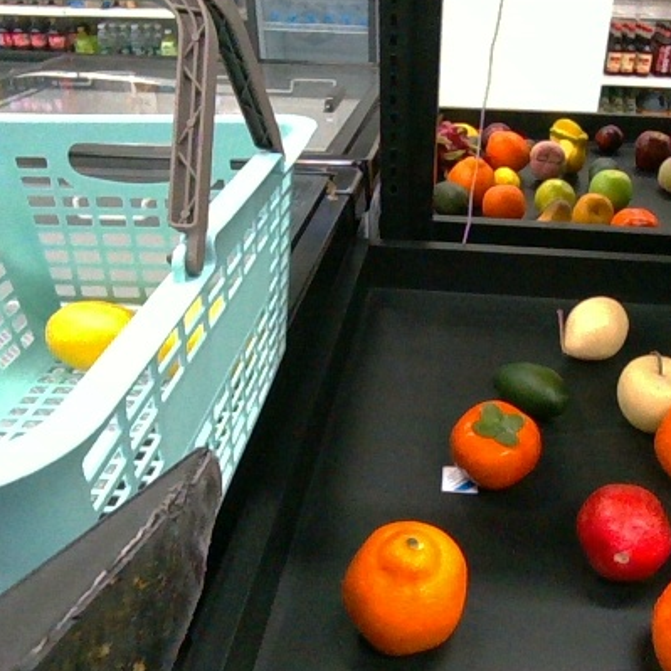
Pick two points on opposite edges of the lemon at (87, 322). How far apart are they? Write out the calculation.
Real span: about 5.9 cm
Edge pixels: (56, 358), (106, 302)
Apparent span = sqrt((106 - 56)^2 + (358 - 302)^2) = 75 px
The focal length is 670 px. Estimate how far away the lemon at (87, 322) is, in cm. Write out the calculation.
Depth = focal length * real span / apparent span = 670 * 5.9 / 75 = 52.7 cm
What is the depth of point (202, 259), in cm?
28.1
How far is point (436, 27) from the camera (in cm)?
87.6
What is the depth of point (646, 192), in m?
1.385
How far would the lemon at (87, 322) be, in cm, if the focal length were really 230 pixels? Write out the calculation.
Depth = focal length * real span / apparent span = 230 * 5.9 / 75 = 18.1 cm
